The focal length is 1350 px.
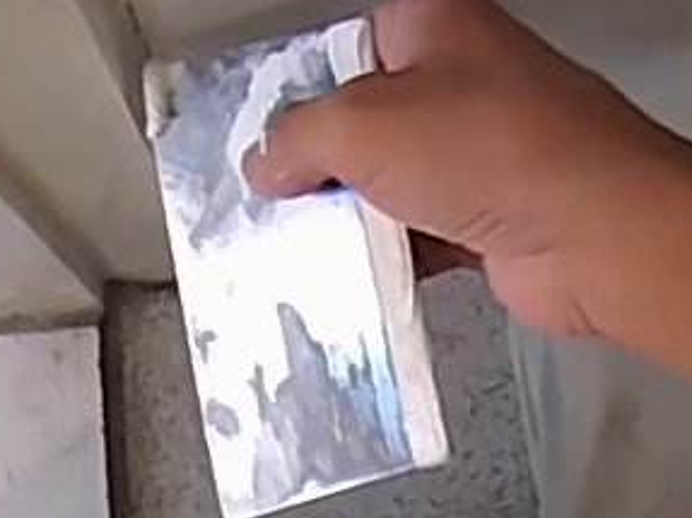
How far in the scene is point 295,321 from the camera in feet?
1.30

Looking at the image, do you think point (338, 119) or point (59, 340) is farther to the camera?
point (59, 340)

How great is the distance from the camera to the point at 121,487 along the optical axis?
0.69 m

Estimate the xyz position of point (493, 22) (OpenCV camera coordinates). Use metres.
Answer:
(0.038, -0.061, 0.348)

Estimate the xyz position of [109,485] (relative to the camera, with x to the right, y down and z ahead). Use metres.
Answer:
(-0.121, 0.116, 0.688)

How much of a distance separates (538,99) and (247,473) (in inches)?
6.40

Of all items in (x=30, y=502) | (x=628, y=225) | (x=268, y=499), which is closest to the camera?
(x=628, y=225)

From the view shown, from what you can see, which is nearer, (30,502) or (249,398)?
(249,398)

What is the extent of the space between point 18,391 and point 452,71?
1.421 feet

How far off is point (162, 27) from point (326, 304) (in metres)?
0.10

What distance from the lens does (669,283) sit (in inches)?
12.26

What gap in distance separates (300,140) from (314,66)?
0.04 m

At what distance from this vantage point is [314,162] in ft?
1.15

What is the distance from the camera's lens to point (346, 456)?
15.25 inches

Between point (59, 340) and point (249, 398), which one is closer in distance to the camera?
point (249, 398)

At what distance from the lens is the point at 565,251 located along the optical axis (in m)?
0.32

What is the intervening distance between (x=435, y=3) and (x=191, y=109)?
0.10 metres

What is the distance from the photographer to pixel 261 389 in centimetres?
40.6

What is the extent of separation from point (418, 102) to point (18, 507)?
0.43 meters

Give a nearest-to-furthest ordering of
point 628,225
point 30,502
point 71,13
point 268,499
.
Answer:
point 628,225
point 71,13
point 268,499
point 30,502

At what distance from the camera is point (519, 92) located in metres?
0.32

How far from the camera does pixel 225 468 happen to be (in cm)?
42.3

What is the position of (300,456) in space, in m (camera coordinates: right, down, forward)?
(-0.014, 0.058, 0.398)
